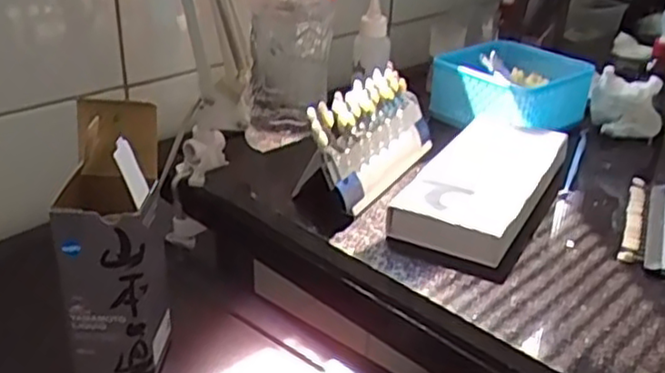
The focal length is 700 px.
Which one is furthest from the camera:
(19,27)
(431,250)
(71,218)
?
(19,27)

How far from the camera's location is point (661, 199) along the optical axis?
59.5 cm

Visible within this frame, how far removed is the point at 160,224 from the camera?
65.6 centimetres

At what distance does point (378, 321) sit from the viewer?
504mm

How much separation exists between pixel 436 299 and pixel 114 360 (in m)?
0.222

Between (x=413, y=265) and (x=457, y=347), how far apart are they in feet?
0.226

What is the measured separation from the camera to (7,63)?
87.5 centimetres

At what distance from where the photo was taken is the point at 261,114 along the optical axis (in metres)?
0.704

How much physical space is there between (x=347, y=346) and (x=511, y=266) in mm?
135

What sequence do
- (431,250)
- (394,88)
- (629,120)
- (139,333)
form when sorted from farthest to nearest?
(629,120) → (394,88) → (431,250) → (139,333)

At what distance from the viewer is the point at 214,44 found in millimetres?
579

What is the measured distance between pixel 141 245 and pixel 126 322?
61 millimetres

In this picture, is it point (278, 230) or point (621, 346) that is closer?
point (621, 346)

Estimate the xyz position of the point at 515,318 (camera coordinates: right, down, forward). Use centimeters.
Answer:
(11.9, 8.6, 45.4)

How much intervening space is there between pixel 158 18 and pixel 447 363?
48.4cm

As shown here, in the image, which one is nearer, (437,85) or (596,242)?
(596,242)

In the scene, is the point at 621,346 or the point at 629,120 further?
the point at 629,120

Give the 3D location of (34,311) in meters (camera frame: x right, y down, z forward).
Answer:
(-0.243, 0.102, 0.578)

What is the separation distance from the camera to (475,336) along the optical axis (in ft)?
1.473

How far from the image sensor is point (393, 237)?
540mm

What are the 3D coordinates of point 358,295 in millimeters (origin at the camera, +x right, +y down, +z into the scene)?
(19, 80, 515)

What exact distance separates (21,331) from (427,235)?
1.100 feet

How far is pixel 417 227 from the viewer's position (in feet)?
1.724
